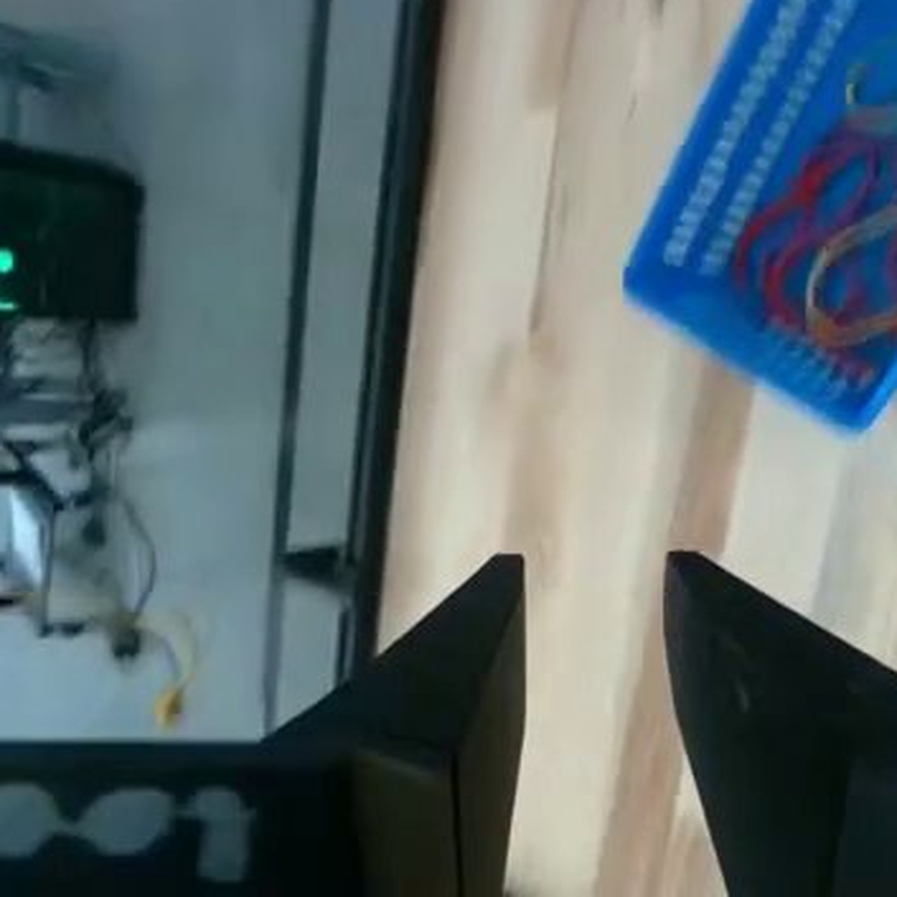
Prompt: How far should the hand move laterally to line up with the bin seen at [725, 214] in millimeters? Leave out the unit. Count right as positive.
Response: 70

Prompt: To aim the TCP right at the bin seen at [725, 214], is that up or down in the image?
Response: up

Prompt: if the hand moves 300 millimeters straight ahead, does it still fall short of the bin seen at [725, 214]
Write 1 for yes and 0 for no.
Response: 0

